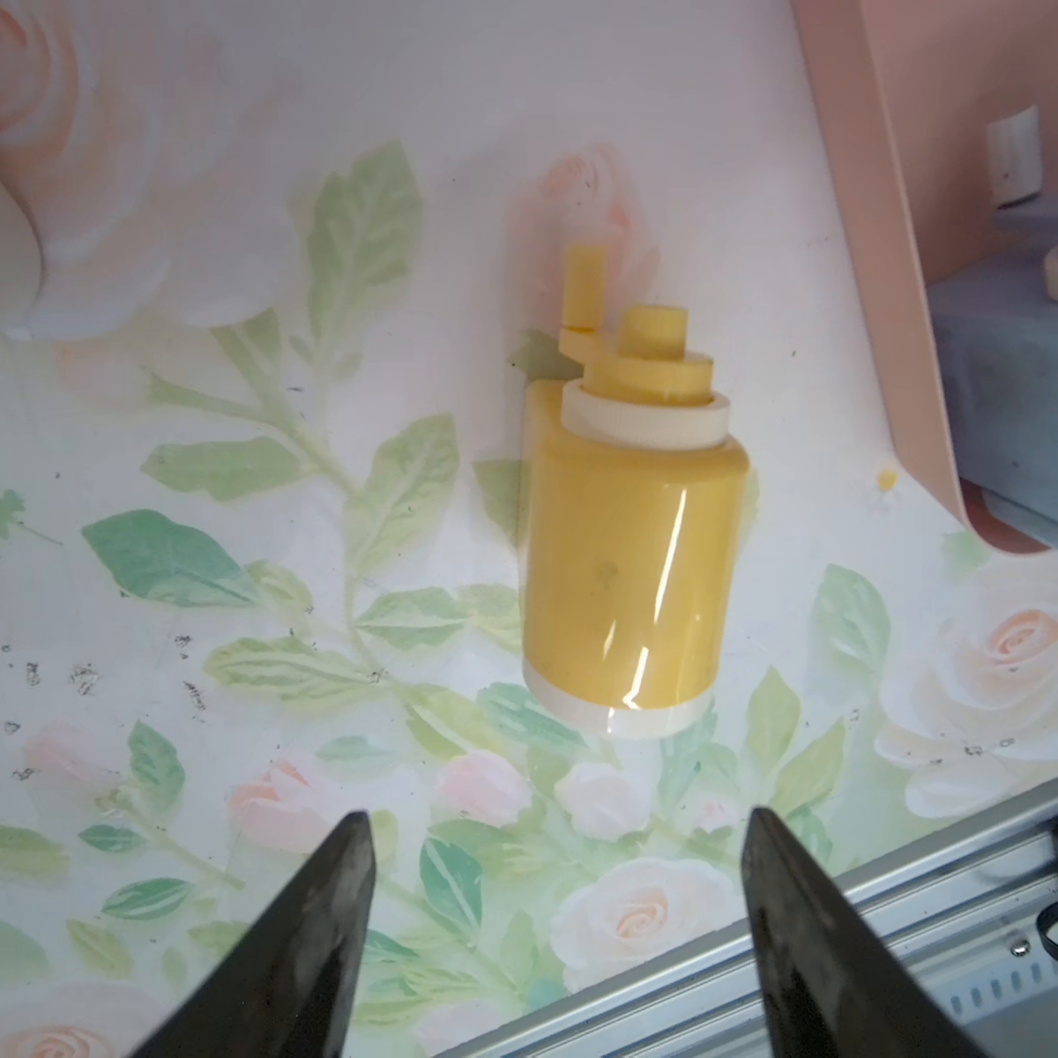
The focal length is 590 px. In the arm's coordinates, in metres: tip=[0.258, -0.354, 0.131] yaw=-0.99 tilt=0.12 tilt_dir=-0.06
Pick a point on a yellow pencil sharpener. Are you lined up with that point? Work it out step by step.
Yellow pencil sharpener: at (639, 460)
Where the gripper would land: (553, 670)
Gap right in the image: about 0.018 m
Gap up in the image: about 0.048 m
Image right, in the arm's axes = (cos(yaw), sin(yaw)) = (cos(-0.99), sin(-0.99)) = (0.549, -0.836)
Image up, in the arm's axes = (-sin(yaw), cos(yaw)) = (0.836, 0.549)
Move = gap right * image right + gap up * image up = 0.018 * (0.549, -0.836) + 0.048 * (0.836, 0.549) = (0.050, 0.011) m
Goal = tip + move = (0.258, -0.354) + (0.050, 0.011) = (0.308, -0.343) m
Distance to move = sqrt(0.050^2 + 0.011^2) = 0.051 m
Lined up (within 0.02 m)? 0.051 >= 0.02, so no
